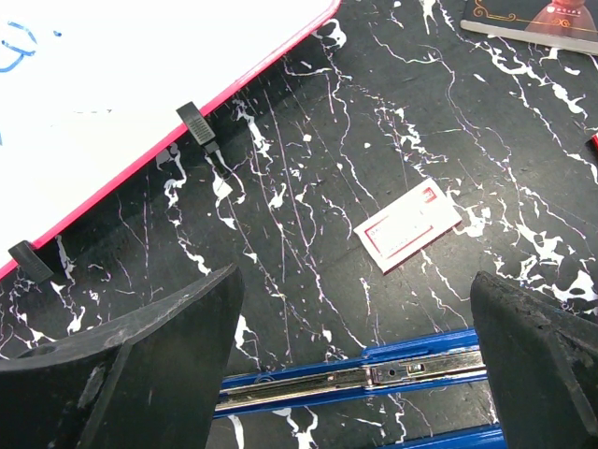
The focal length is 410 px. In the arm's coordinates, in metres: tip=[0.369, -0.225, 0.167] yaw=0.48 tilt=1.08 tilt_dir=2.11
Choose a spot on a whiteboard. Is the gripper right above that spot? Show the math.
Whiteboard: pixel (88, 67)
Where the gripper would land: (378, 293)
Gap right in the image ≈ -0.183 m
Gap up in the image ≈ 0.143 m
Image right, in the arm's axes = (cos(yaw), sin(yaw)) = (cos(0.48), sin(0.48)) = (0.887, 0.462)
Image up, in the arm's axes = (-sin(yaw), cos(yaw)) = (-0.462, 0.887)
Move = gap right * image right + gap up * image up = -0.183 * (0.887, 0.462) + 0.143 * (-0.462, 0.887) = (-0.228, 0.042) m
Goal = tip + move = (0.369, -0.225) + (-0.228, 0.042) = (0.141, -0.183) m
Length of the move = sqrt((-0.228)^2 + 0.042^2) = 0.232 m
Lined up (within 0.02 m)? 0.232 >= 0.02, so no
